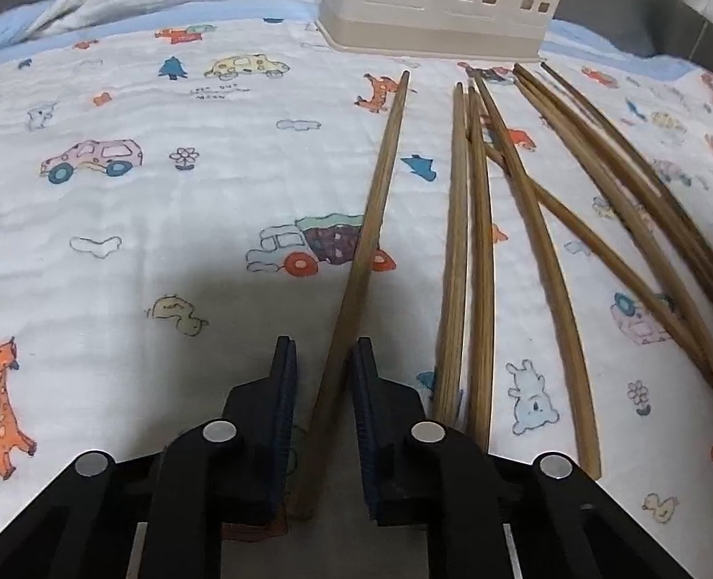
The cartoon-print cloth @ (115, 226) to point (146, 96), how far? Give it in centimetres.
Around 9.6 cm.
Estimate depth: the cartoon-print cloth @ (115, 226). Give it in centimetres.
The cartoon-print cloth @ (115, 226) sits about 14.4 cm away.
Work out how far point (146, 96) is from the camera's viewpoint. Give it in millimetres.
I'd say 192 mm.
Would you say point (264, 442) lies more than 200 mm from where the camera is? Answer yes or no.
No.
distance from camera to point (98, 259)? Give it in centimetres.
Somewhere near 13.5 cm.
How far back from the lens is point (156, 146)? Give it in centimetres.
Depth: 17.1 cm.
